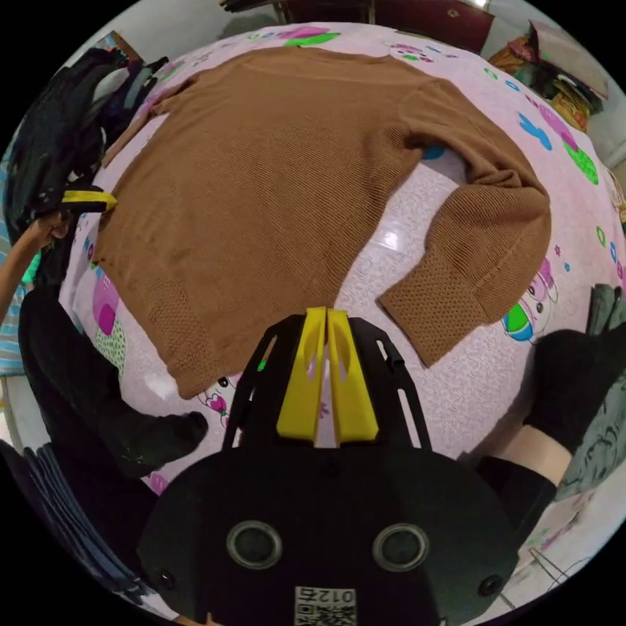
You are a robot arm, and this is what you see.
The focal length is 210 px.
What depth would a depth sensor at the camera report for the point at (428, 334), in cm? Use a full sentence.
In camera coordinates, the point at (428, 334) has a depth of 15.5 cm.

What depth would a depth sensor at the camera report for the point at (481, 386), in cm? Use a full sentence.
In camera coordinates, the point at (481, 386) has a depth of 14.7 cm.

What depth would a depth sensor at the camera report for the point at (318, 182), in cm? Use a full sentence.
In camera coordinates, the point at (318, 182) has a depth of 17.1 cm.

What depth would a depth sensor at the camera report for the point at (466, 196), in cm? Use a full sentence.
In camera coordinates, the point at (466, 196) has a depth of 13.5 cm.

